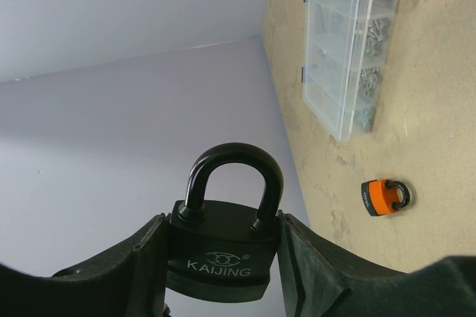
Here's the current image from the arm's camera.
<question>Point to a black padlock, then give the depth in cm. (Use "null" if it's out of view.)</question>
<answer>(220,253), 12.9cm</answer>
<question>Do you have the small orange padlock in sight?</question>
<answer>Yes</answer>
